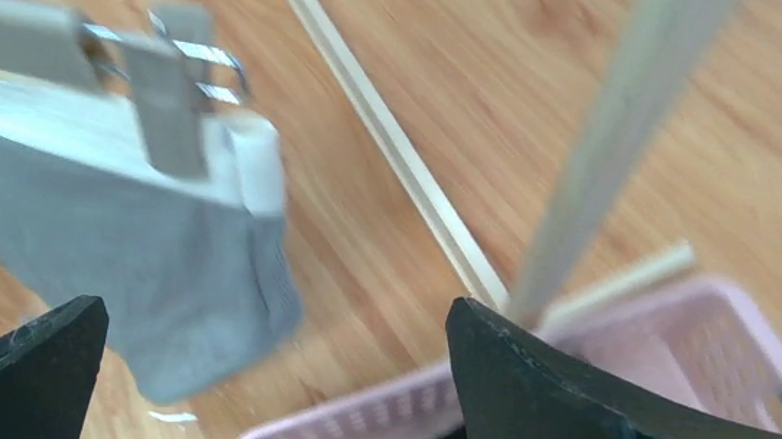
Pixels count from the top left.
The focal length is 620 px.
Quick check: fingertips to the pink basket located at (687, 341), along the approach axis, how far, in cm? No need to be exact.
~11cm
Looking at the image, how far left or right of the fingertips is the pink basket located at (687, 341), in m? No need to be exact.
right: 0.24m
